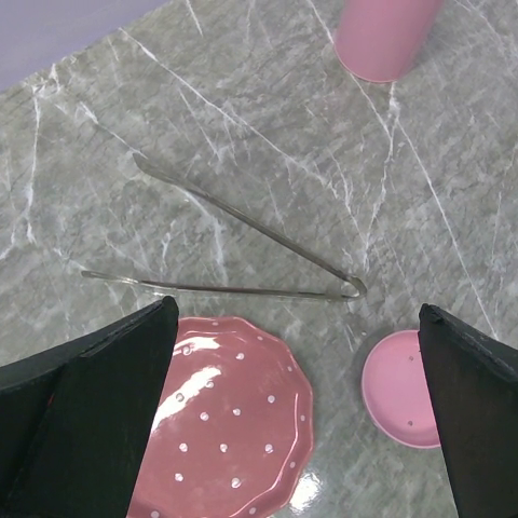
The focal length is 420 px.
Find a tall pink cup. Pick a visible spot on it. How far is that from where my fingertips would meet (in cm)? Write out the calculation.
Where the fingertips would meet: pixel (296, 312), depth ≈ 14.9 cm
Tall pink cup: pixel (385, 38), depth ≈ 45.9 cm
Ahead = object depth - fingertip depth = 45.9 - 14.9 = 31.0 cm
Right of the fingertips ≈ 8.5 cm
Down from the fingertips ≈ -26.2 cm
Straight-line distance = sqrt(ahead^2 + right^2 + down^2) = sqrt(31.0^2 + 8.5^2 + (-26.2)^2) = 41.5 cm
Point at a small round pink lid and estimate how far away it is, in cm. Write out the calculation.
Location: (396, 389)
Edges: (385, 337), (406, 445)
Size in pixels = sqrt((406 - 385)^2 + (445 - 337)^2) = 110 px
Actual size ≈ 10.2 cm
Depth = focal length * actual size / size in pixels = 420 * 10.2 / 110 = 38.9 cm
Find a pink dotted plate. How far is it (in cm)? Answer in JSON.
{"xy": [229, 421], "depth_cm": 39.3}
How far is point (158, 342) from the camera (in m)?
0.133
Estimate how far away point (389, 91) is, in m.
0.524
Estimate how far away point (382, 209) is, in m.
0.482
